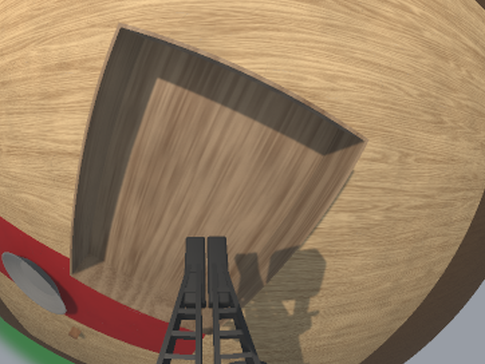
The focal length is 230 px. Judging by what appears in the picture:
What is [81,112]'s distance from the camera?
0.524 ft

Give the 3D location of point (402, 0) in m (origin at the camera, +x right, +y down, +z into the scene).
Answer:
(0.167, -0.162, 0.128)

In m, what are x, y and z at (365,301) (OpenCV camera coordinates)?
(0.199, 0.191, 0.289)

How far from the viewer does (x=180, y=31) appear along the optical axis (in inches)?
5.49

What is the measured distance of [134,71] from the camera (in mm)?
147

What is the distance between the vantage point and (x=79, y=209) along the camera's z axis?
0.522 ft

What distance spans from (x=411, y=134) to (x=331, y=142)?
0.330 feet

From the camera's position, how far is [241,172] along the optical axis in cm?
18.7

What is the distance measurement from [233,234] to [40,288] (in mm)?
406

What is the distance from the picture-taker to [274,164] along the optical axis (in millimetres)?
185

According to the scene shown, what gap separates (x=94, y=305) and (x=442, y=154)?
1.776ft

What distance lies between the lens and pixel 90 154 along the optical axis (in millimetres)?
142

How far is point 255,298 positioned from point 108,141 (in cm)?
24.7

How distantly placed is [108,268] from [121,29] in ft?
0.84

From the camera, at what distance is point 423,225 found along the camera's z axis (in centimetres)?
23.4

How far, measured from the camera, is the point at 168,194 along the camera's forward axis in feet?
0.63

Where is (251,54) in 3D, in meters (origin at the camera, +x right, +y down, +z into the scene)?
(0.009, -0.095, 0.151)

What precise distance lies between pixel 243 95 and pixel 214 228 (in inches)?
4.80
